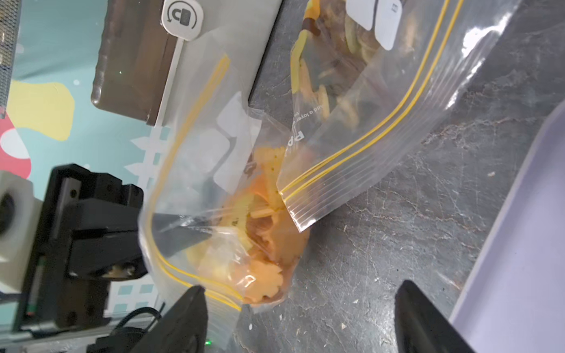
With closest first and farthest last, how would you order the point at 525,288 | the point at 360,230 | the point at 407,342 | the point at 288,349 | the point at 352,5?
1. the point at 407,342
2. the point at 525,288
3. the point at 352,5
4. the point at 360,230
5. the point at 288,349

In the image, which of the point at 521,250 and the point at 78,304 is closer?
the point at 521,250

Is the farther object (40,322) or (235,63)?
(235,63)

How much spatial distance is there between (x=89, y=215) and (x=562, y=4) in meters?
0.301

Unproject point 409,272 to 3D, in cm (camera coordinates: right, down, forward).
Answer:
(8.8, 6.1, 19.0)

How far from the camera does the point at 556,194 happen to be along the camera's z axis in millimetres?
125

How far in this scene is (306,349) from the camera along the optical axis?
10.64 inches

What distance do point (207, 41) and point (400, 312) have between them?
400 mm

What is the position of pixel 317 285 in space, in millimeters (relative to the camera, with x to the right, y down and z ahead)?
(34, 95, 269)

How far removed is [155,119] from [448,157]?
1.285 ft

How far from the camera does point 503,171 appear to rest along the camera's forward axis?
0.147m

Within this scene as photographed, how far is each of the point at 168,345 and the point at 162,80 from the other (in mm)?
387

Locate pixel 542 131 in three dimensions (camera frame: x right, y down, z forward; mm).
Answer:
(131, -21, 129)

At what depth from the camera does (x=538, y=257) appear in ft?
0.426

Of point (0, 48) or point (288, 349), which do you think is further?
point (0, 48)

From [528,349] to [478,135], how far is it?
0.104 m

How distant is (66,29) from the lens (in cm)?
48.2

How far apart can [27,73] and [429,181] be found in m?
0.652

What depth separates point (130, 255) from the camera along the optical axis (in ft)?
0.655

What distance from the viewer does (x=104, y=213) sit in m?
0.192

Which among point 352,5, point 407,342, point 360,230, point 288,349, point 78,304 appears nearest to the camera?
point 407,342

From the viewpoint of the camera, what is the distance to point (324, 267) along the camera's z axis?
0.864 feet

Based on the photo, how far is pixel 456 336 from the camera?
65mm
